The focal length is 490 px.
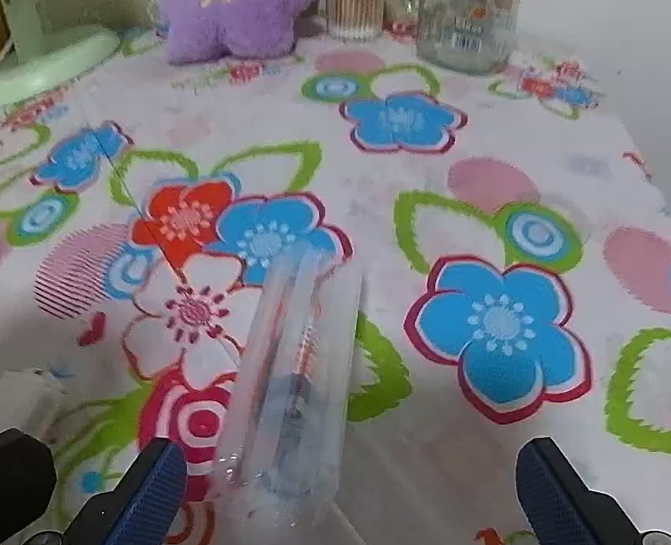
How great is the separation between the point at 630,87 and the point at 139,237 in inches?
21.56

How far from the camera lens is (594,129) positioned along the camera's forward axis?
0.317 meters

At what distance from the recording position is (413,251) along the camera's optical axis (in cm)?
22.4

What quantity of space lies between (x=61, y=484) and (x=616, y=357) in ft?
0.753

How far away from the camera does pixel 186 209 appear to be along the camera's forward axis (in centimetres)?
25.0

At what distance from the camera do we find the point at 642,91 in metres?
0.471

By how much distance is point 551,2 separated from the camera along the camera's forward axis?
0.429 m

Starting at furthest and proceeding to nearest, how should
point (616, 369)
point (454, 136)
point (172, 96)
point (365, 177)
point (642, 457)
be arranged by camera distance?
1. point (172, 96)
2. point (454, 136)
3. point (365, 177)
4. point (616, 369)
5. point (642, 457)

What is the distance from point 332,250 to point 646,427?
159mm

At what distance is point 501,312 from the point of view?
19.9 cm

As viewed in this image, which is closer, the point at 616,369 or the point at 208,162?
the point at 616,369

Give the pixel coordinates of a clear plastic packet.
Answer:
(295, 378)

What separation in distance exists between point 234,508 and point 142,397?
0.059m

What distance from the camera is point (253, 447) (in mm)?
159

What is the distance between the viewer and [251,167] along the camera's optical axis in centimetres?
27.5

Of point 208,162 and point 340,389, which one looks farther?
point 208,162

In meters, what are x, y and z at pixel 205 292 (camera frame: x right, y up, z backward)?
(-0.057, -0.008, -0.210)

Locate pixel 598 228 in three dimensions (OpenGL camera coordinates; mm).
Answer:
(144, 27, -239)
